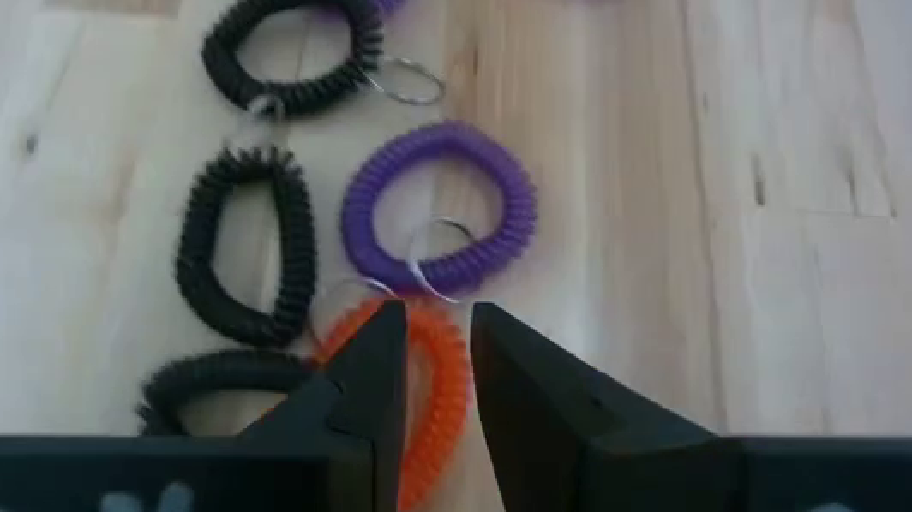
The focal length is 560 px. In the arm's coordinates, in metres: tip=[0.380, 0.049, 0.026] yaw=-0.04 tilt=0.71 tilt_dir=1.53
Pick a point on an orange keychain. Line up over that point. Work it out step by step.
Orange keychain: pixel (436, 343)
Spot straight below the gripper: (426, 346)
Offset right in the picture ~ 0.002 m
Offset up in the picture ~ 0.001 m
Picture right, in the arm's axes = (cos(yaw), sin(yaw)) = (cos(-0.04), sin(-0.04)) = (0.999, -0.040)
Picture up, in the arm's axes = (-sin(yaw), cos(yaw)) = (0.040, 0.999)
Move = offset right * picture right + offset up * picture up = 0.002 * (0.999, -0.040) + 0.001 * (0.040, 0.999) = (0.002, 0.001) m
Goal = tip + move = (0.380, 0.049) + (0.002, 0.001) = (0.382, 0.050) m
Distance to move = sqrt(0.002**2 + 0.001**2) = 0.002 m
Already lined up (within 0.02 m)? 0.002 < 0.02, so yes
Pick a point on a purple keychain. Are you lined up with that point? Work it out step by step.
Purple keychain: pixel (450, 273)
Spot straight below the gripper: (426, 346)
Offset right in the picture ~ 0.006 m
Offset up in the picture ~ 0.019 m
Picture right, in the arm's axes = (cos(yaw), sin(yaw)) = (cos(-0.04), sin(-0.04)) = (0.999, -0.040)
Picture up, in the arm's axes = (-sin(yaw), cos(yaw)) = (0.040, 0.999)
Move = offset right * picture right + offset up * picture up = 0.006 * (0.999, -0.040) + 0.019 * (0.040, 0.999) = (0.007, 0.019) m
Goal = tip + move = (0.380, 0.049) + (0.007, 0.019) = (0.387, 0.068) m
Distance to move = sqrt(0.007**2 + 0.019**2) = 0.02025 m
Lined up (within 0.02 m)? 0.02025 >= 0.02, so no
